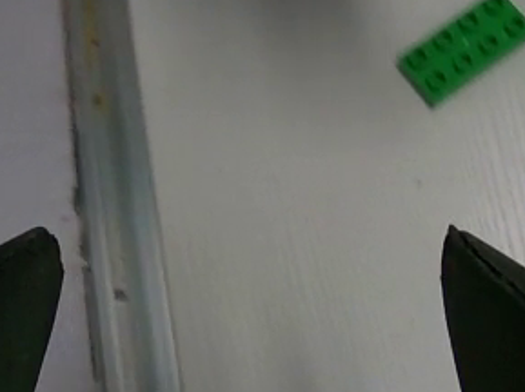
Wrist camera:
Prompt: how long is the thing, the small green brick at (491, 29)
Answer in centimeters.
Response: I'd guess 6.6 cm.

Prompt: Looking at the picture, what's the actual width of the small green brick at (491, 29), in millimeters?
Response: Somewhere near 29 mm.

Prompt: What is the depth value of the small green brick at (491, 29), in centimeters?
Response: I'd estimate 36.0 cm.

